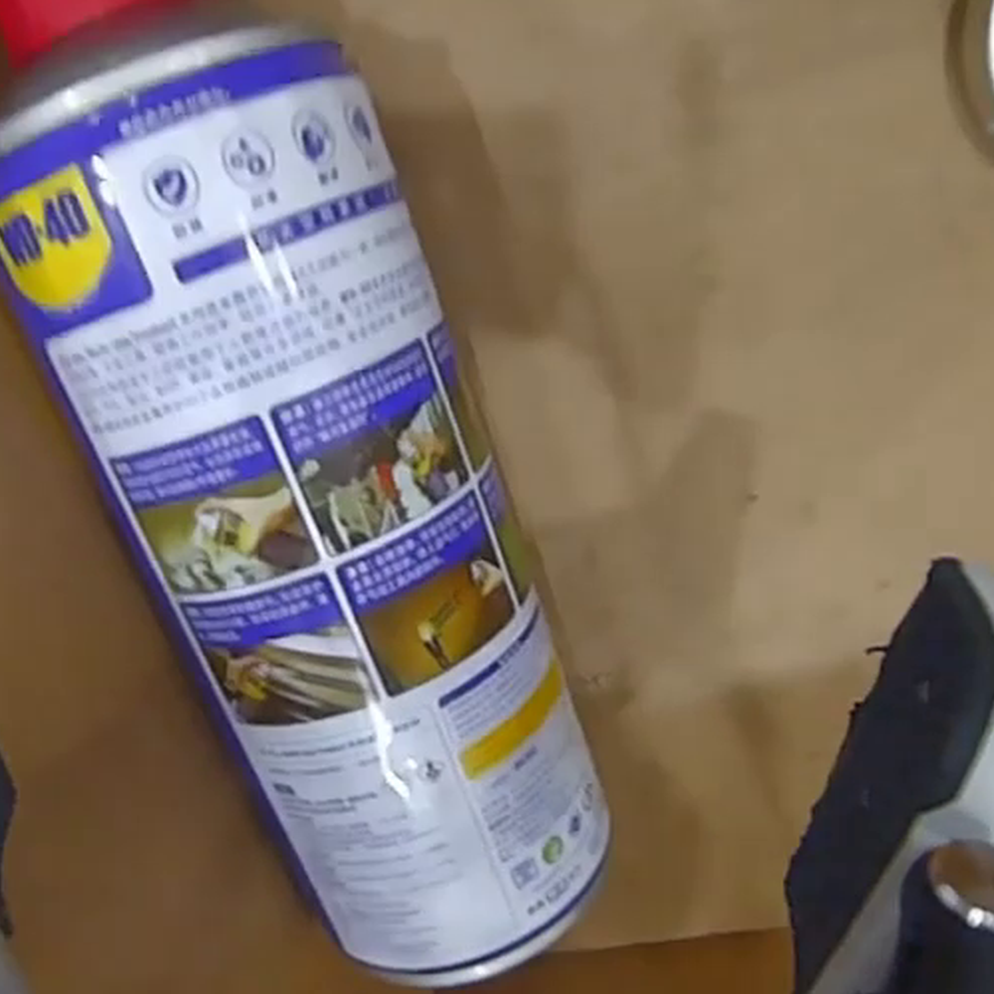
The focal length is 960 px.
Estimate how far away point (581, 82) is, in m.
0.165
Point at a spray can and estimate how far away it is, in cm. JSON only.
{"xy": [287, 430], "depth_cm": 13.7}
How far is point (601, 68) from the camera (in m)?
0.163
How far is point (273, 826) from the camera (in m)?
0.199
